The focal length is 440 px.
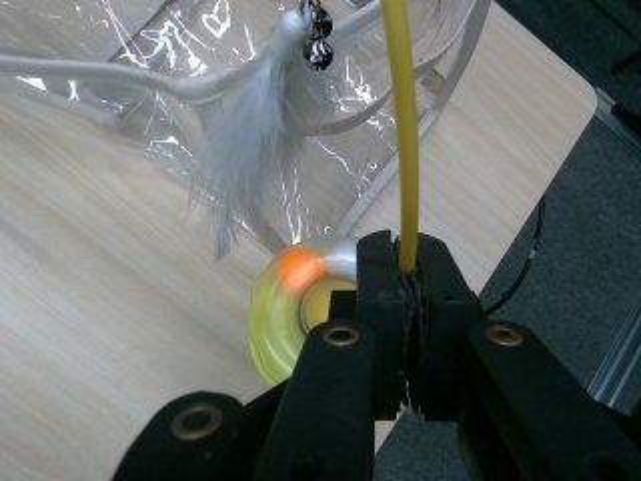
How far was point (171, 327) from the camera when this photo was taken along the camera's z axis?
13.35 inches

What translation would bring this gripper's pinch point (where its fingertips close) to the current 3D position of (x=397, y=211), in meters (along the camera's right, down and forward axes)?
(0.048, -0.032, 0.263)

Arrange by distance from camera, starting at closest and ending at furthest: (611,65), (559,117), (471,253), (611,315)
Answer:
(471,253) < (559,117) < (611,315) < (611,65)

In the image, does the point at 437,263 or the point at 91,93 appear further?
the point at 91,93

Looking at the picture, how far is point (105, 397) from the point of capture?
32.7cm

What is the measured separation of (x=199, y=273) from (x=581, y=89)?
1.336 feet

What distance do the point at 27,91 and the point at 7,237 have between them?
4.53 inches

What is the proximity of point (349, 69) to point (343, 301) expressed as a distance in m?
0.343

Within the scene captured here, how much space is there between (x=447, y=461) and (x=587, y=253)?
0.627 metres

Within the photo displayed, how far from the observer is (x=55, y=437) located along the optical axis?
32.0 cm

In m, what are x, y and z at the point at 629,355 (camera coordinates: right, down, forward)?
(0.783, 0.292, 1.030)

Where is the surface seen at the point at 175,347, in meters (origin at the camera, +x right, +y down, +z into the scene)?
(-0.108, 0.080, 0.337)

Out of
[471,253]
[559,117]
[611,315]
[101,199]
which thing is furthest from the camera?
[611,315]

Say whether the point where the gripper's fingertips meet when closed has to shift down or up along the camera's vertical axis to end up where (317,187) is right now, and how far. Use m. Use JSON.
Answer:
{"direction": "up", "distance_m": 0.051}

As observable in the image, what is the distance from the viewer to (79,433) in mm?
322

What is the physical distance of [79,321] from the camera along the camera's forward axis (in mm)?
333

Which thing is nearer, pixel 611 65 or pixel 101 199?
pixel 101 199

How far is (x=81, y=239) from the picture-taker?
13.50 inches

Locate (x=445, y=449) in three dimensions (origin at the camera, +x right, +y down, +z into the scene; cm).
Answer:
(29.0, 48.5, 98.4)

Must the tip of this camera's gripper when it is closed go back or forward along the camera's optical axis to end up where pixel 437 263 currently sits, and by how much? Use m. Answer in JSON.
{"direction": "back", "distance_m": 0.020}

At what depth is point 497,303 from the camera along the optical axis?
100.9cm

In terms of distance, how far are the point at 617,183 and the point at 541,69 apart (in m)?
0.901

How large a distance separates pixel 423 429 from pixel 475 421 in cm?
102.6

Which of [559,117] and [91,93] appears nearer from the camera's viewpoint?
[91,93]

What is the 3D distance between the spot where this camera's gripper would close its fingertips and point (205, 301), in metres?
0.260

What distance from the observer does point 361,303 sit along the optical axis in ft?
0.261

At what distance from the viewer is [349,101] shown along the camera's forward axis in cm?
38.6
